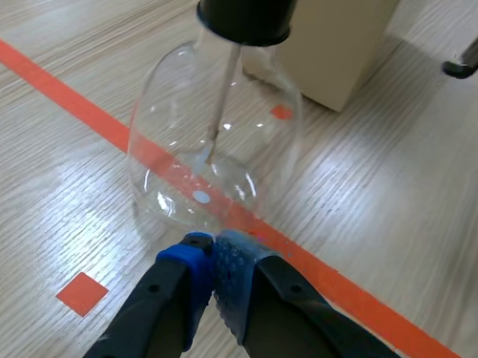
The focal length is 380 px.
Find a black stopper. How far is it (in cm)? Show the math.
Location: (256, 21)
Endpoints: (201, 21), (289, 21)
Span in pixels = 289 - 201 = 88 px
Physical span ≈ 3.4 cm
Distance = focal length × physical span / span in pixels = 380 × 3.4 / 88 = 14.7 cm
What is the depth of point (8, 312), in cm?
19.4
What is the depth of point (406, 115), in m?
0.317
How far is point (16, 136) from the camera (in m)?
0.260
